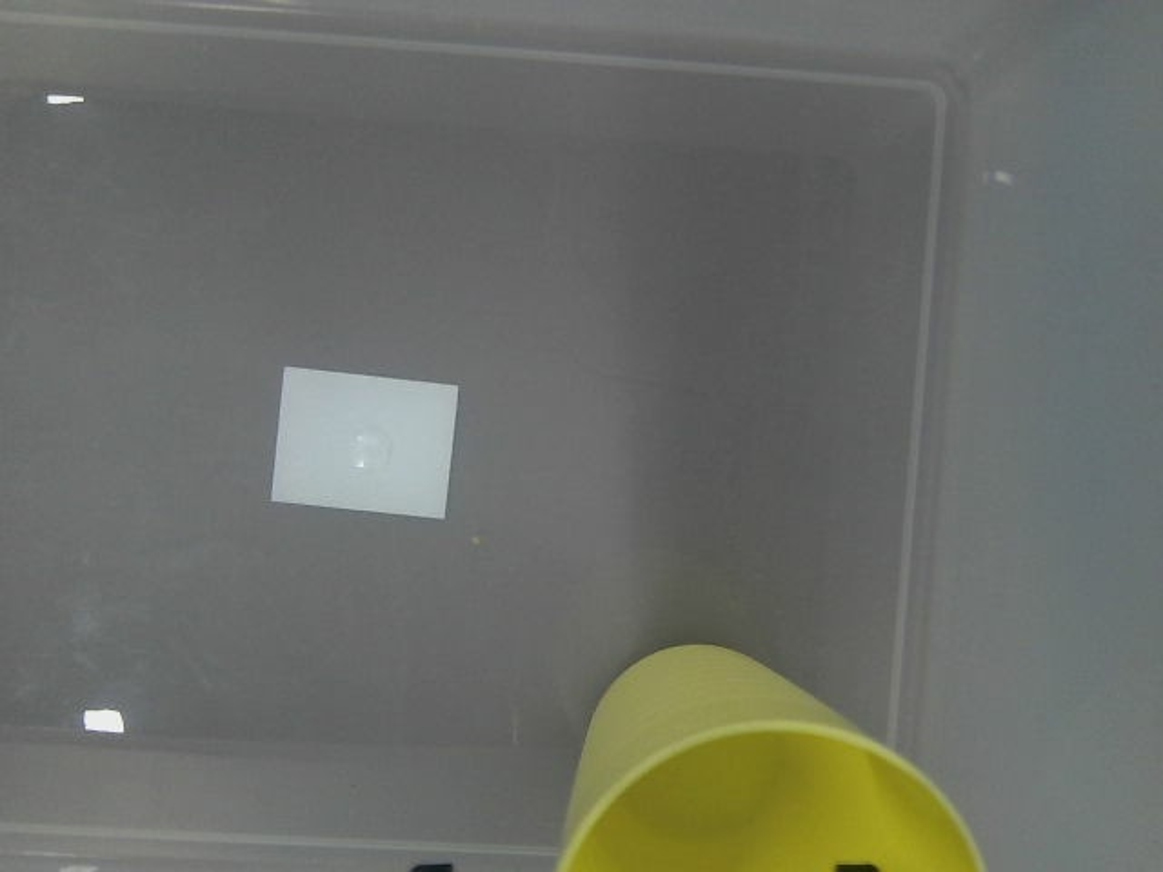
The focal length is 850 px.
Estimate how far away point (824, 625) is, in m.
0.225
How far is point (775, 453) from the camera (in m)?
0.223
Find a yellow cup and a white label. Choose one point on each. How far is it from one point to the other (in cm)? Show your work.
Yellow cup: at (765, 774), depth ≈ 21.9 cm
White label: at (362, 444), depth ≈ 22.0 cm
Offset across the image ≈ 13.5 cm
Depth offset = 22.0 - 21.9 = 0.1 cm
Distance = sqrt(offset across the image^2 + depth offset^2) = sqrt(13.5^2 + 0.1^2) = 13.5 cm
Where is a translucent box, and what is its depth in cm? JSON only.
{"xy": [1018, 455], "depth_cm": 22.5}
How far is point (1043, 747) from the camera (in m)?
0.227
